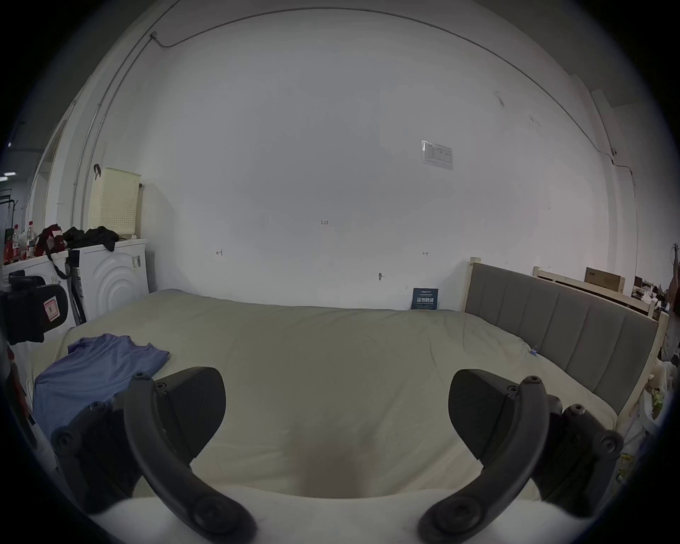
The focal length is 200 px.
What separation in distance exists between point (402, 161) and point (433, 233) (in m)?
0.474

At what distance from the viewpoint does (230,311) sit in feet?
2.890

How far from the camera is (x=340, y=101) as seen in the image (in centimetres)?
96.1

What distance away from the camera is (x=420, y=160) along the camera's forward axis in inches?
41.26

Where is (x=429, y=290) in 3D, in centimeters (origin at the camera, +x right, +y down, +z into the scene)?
(56.4, 11.5, 118.4)

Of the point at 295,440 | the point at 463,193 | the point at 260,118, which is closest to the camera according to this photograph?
the point at 295,440

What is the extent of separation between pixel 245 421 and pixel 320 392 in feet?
0.659

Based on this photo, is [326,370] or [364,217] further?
[364,217]

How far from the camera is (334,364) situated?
57.5 centimetres

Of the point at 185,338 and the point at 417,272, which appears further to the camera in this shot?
the point at 417,272

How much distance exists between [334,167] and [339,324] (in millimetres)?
842

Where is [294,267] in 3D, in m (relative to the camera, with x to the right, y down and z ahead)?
(-0.261, -0.027, 1.124)

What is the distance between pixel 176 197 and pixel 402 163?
1.493 metres

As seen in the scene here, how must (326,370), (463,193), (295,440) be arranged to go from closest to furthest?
(295,440), (326,370), (463,193)

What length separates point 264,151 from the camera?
1003 millimetres

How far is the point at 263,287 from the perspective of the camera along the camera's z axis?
113.4 cm

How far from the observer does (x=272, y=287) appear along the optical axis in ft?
3.725

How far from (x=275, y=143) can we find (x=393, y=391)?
131.7cm

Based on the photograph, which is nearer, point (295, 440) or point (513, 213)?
point (295, 440)

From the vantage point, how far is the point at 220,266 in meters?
1.103

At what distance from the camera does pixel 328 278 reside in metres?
1.143

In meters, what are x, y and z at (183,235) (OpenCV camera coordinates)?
(-1.037, -0.243, 1.059)

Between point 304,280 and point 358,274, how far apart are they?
31.2 centimetres
